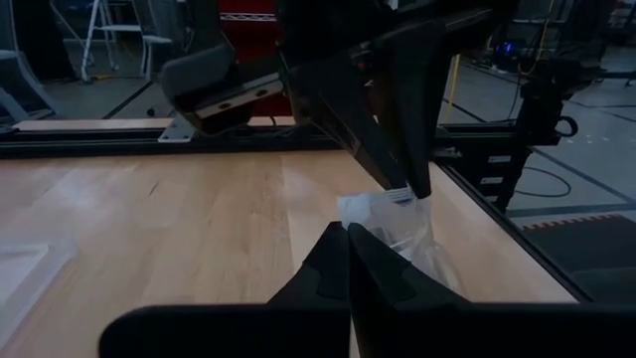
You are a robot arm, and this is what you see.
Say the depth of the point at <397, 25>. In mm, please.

I'd estimate 161 mm.

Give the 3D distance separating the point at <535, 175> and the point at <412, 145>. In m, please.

My estimate is 2.515 m.

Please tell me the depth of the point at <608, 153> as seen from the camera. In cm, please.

Close to 260.4 cm.

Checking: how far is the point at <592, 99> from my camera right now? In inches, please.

Around 163.8 in.

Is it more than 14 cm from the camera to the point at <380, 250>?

no

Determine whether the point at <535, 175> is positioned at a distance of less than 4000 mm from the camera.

yes

